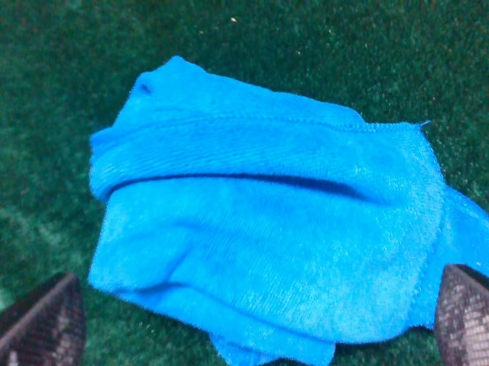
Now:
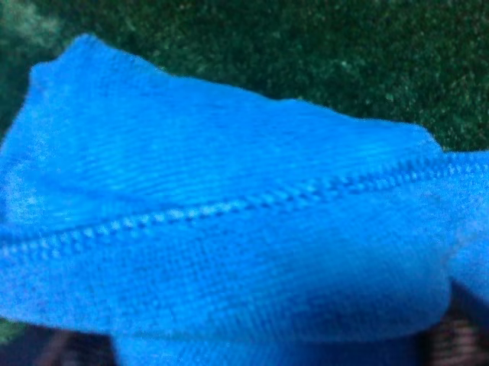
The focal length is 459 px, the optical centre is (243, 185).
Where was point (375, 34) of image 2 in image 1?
[328, 62]
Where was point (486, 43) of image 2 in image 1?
[387, 68]
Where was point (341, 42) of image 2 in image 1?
[310, 66]
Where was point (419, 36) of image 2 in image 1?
[351, 64]
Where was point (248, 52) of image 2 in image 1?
[259, 70]
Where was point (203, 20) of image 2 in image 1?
[236, 52]
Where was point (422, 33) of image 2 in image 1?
[352, 62]
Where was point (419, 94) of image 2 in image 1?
[352, 95]
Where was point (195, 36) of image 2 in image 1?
[231, 60]
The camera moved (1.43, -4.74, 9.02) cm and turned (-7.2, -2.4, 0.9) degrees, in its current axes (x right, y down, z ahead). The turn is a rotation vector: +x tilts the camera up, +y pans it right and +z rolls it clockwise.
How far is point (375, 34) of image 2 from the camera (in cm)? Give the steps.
In image 1: (328, 62)
Lens distortion: small
With the camera's turn undone = (328, 62) rotated by (7.2, 2.4, -0.9) degrees = (350, -5)
Shift in y = -5 - 34 = -39 px
Pixels from centre = -5 - 185 = -190 px
Depth = (focal length * move down - pixels from centre * move ahead) / shift = (459 * (-4.74) - (-190) * 9.02) / (-39) = (-2175.66 - (-1713.8)) / (-39) = -461.86 / (-39) = 11.8 cm
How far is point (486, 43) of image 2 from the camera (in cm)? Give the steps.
In image 1: (387, 68)
Lens distortion: small
With the camera's turn undone = (387, 68) rotated by (7.2, 2.4, -0.9) degrees = (413, -1)
Shift in x = 413 - 486 = -73 px
Pixels from centre = 413 - 243 = 170 px
Depth = (focal length * move right - pixels from centre * move ahead) / shift = (459 * 1.43 - 170 * 9.02) / (-73) = (656.37 - 1533.4) / (-73) = -877.03 / (-73) = 12.0 cm
